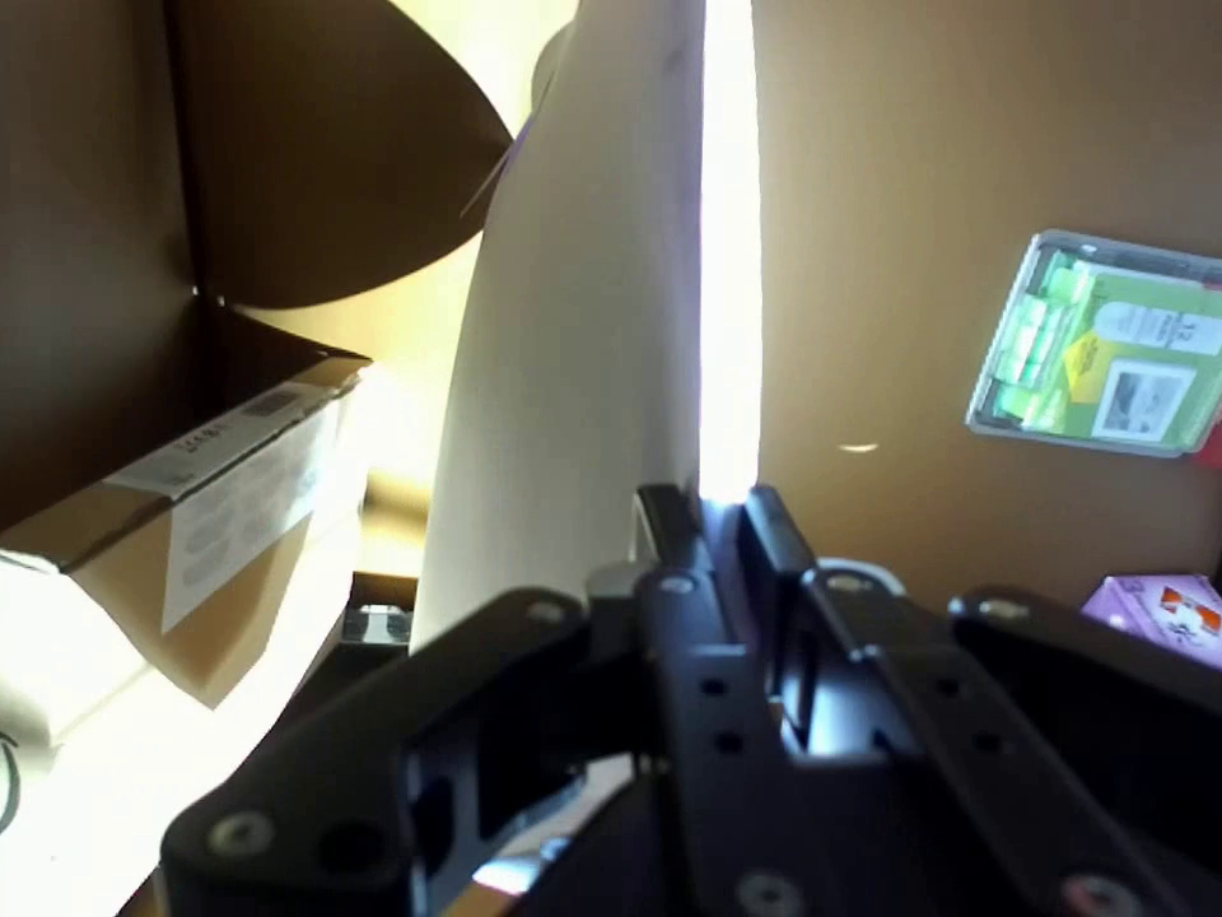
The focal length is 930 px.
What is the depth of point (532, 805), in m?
0.119
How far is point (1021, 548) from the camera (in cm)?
49.9
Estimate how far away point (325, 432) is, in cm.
39.8
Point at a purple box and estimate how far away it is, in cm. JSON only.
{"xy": [1178, 623], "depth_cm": 49.3}
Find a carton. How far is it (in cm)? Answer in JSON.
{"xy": [133, 674], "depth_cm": 30.0}
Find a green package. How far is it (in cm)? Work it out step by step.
Pixel: (1127, 347)
Endpoints: (1132, 452), (1161, 249)
Size in the image = √((1161 - 1132)² + (452 - 249)²) = 205 px
Actual size ≈ 9.5 cm
Depth = focal length · actual size / size in the image = 930 · 9.5 / 205 = 43.1 cm
